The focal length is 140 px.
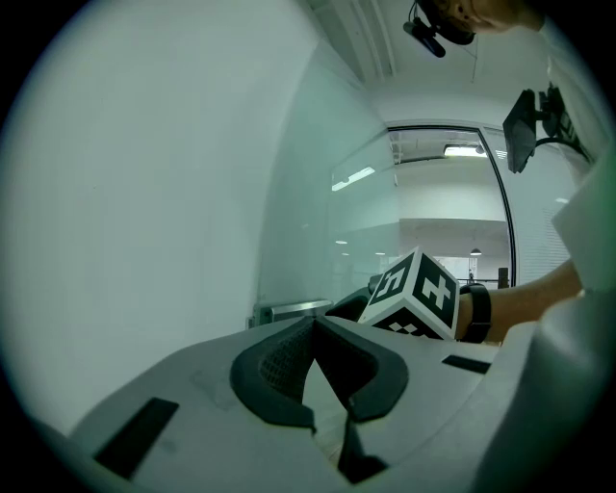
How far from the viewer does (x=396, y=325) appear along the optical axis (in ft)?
0.480

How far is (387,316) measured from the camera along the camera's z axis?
0.494ft
